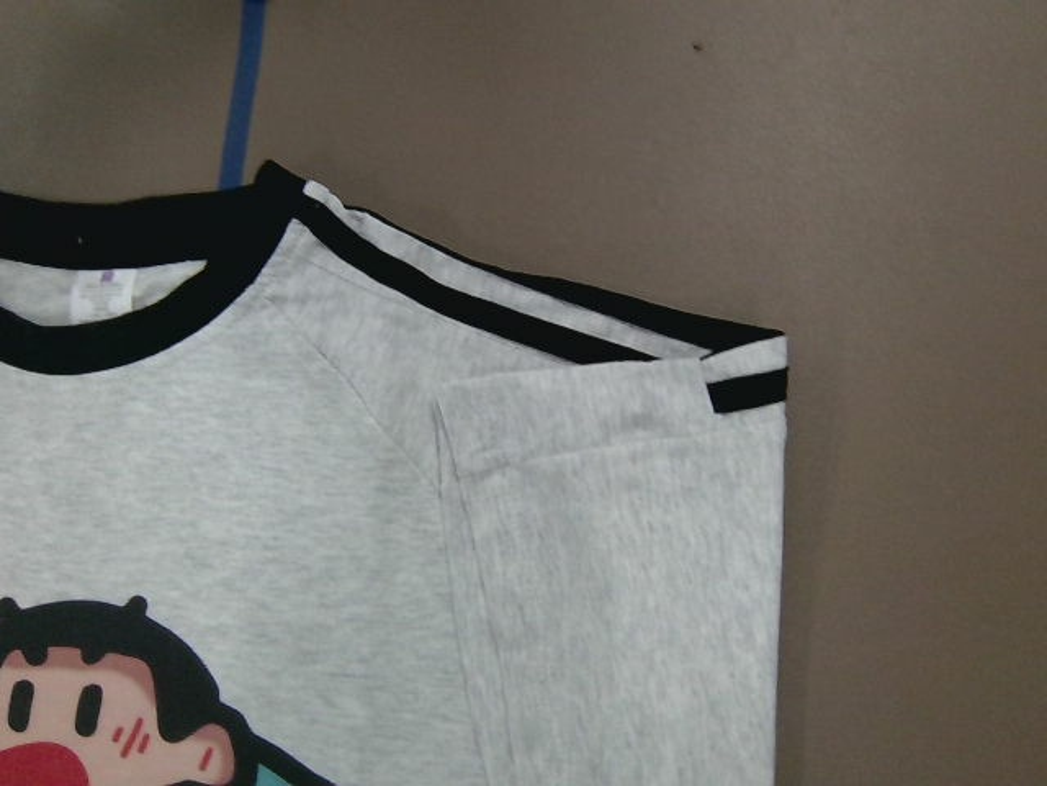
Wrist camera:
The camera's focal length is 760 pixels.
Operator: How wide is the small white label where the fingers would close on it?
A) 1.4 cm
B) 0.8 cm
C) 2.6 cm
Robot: C
